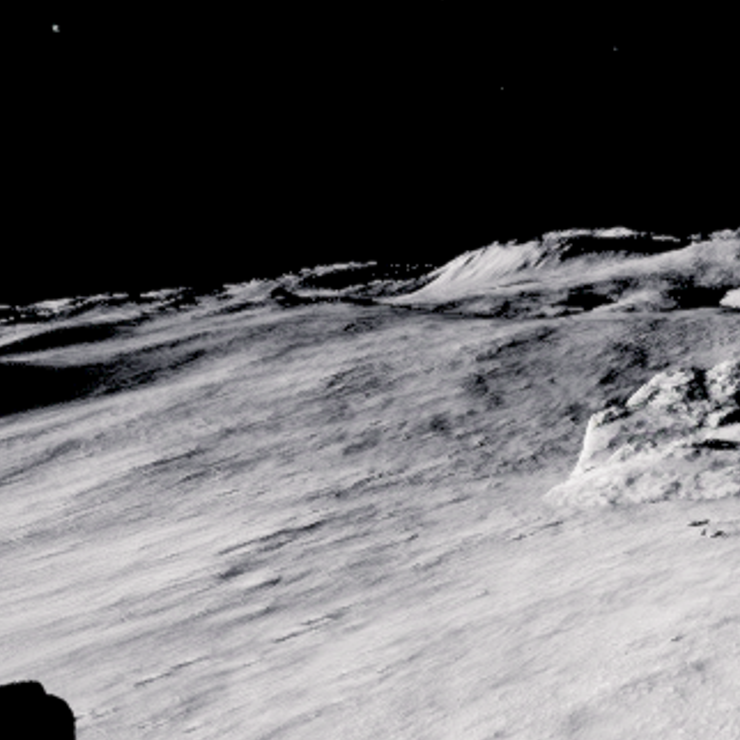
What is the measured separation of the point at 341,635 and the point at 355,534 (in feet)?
48.8

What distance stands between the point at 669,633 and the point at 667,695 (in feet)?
8.83

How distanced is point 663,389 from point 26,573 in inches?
1464

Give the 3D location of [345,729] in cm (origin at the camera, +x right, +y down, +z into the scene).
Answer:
(-22, 544, 1215)

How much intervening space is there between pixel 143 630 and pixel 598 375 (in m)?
58.2

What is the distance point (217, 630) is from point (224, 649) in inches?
84.9

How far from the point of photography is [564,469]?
143 feet

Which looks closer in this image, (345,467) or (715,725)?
(715,725)

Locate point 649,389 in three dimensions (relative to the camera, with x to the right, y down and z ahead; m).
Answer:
(19.47, 1.47, 48.72)

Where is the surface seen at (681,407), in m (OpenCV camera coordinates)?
(19.38, 2.47, 43.31)

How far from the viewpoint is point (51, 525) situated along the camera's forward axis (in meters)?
52.7

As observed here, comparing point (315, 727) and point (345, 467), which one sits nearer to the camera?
point (315, 727)

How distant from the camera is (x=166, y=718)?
15.2 m

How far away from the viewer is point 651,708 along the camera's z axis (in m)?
9.75

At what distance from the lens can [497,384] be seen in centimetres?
7590

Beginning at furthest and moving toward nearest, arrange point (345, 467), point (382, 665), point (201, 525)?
1. point (345, 467)
2. point (201, 525)
3. point (382, 665)

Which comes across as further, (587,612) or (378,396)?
(378,396)

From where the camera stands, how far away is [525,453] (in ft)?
164

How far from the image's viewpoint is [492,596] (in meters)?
18.5

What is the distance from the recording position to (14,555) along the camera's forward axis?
44.8m

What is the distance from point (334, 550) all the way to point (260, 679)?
14.0 metres

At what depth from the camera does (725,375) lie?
45.8 meters

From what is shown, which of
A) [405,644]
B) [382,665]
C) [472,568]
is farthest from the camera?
[472,568]
